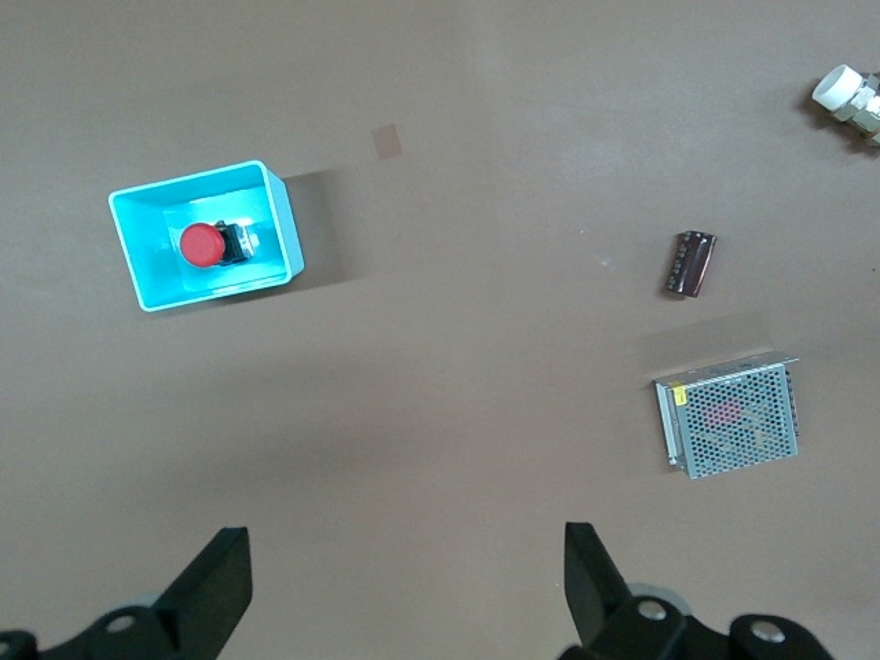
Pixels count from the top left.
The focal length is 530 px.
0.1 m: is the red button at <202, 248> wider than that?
No
